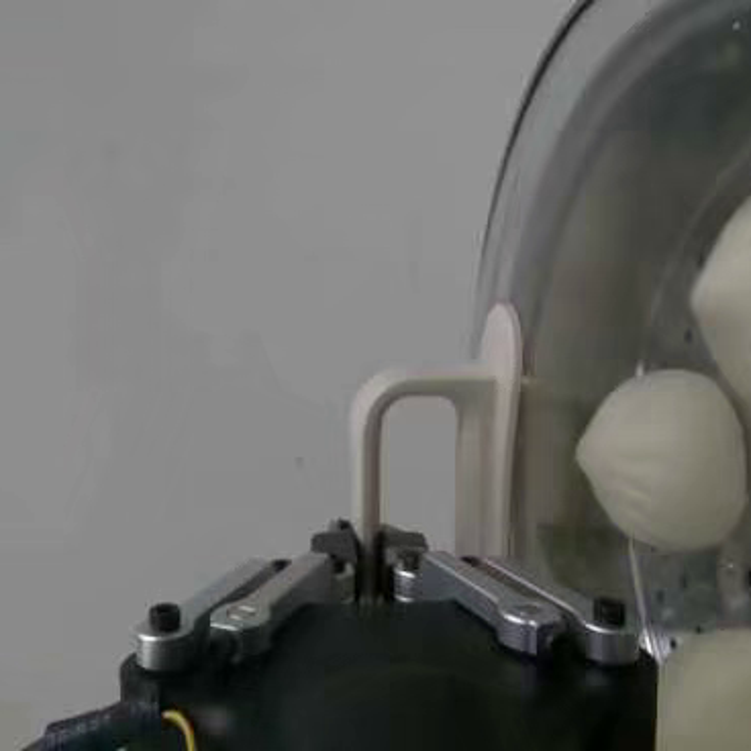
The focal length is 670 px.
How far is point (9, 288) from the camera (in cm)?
48.7
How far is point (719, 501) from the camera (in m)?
0.253
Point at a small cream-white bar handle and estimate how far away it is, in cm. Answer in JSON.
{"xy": [480, 384], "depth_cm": 23.3}
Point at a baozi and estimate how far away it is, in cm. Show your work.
Position in the image: (662, 454)
Edge pixels: (629, 383), (709, 543)
Span in the image = sqrt((709 - 629)**2 + (543 - 383)**2) = 179 px
True span ~ 7.1 cm
Depth = focal length * true span / span in the image = 670 * 7.1 / 179 = 26.6 cm
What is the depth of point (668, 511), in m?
0.263
